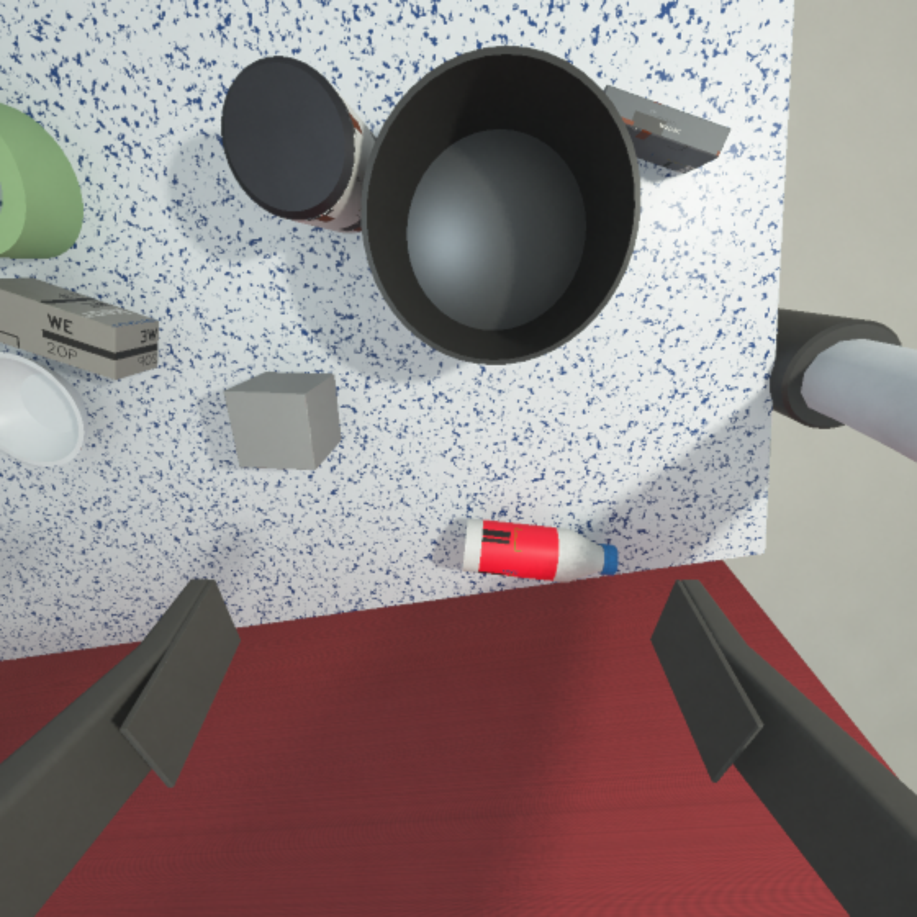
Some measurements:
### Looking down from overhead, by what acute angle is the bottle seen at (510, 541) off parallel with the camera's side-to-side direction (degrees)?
5

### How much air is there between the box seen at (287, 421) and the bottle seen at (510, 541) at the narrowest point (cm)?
14.5

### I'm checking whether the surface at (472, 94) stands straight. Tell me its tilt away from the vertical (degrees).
2

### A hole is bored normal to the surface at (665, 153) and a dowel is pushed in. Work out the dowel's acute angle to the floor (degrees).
0

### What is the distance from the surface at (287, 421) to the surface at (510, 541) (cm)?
22.3

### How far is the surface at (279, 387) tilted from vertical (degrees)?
2

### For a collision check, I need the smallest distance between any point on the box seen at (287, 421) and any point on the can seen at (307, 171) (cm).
11.6

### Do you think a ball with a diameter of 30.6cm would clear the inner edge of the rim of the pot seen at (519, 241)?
No

